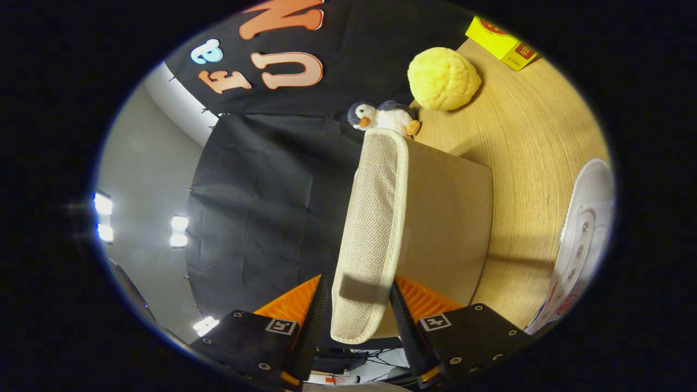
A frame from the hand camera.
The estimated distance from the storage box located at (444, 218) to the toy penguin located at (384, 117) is 408 millimeters.
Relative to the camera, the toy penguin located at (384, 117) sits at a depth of 445 millimeters.
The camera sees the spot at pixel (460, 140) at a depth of 280 millimeters.
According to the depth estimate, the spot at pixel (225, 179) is 943 millimeters from the camera.
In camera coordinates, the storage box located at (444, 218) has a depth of 161 millimeters.
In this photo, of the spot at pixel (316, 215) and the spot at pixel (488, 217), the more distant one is the spot at pixel (316, 215).
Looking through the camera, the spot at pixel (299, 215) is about 977 millimeters away.
